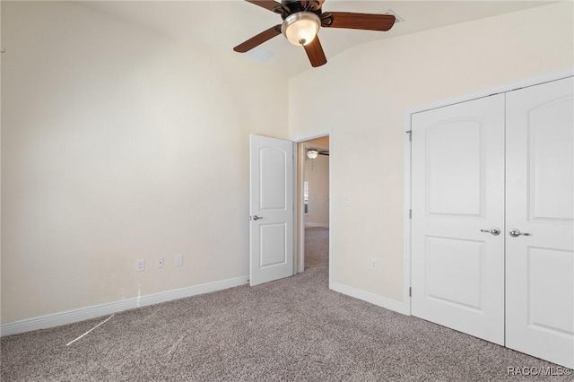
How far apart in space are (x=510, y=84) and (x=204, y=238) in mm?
3379

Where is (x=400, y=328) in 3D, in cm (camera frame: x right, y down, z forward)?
(101, 123, 247)

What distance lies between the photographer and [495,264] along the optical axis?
2.24 meters

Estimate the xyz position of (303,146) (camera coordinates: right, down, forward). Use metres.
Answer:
(0.26, -0.70, 4.37)

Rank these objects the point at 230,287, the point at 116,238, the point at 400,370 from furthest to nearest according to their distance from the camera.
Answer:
the point at 230,287 → the point at 116,238 → the point at 400,370

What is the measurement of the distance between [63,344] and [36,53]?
248 cm

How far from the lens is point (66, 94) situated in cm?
256

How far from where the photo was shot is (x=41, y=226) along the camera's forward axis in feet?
8.03

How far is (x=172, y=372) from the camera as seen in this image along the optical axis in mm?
1852

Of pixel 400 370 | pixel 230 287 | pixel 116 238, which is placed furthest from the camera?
pixel 230 287

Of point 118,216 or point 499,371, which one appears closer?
point 499,371

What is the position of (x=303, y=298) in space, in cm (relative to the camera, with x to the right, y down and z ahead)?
(19, 125, 321)

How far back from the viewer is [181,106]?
10.7 feet

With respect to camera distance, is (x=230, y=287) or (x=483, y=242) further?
(x=230, y=287)

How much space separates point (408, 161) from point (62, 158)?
3.30 m

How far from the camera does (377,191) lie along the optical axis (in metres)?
3.06

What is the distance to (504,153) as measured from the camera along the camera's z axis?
7.18 feet

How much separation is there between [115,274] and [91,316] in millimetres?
415

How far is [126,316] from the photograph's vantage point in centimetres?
272

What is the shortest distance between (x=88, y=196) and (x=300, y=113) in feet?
9.21

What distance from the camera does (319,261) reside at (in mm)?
4984

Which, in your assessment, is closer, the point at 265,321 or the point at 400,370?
the point at 400,370

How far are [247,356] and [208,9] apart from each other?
2.97 meters
